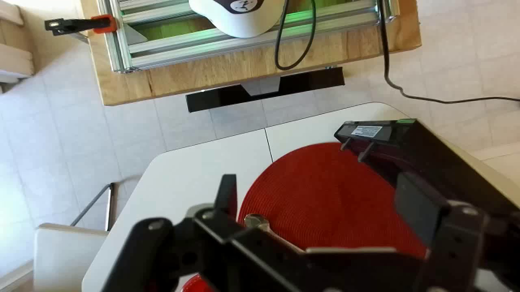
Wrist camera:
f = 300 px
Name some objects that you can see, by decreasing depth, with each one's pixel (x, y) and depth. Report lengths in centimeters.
1. black bar: [325, 78], 115.3 cm
2. white chair: [63, 254], 85.9 cm
3. red round placemat: [318, 195], 57.8 cm
4. aluminum frame: [125, 58], 53.1 cm
5. black and red clamp: [104, 24], 50.8 cm
6. black bar: [406, 145], 28.8 cm

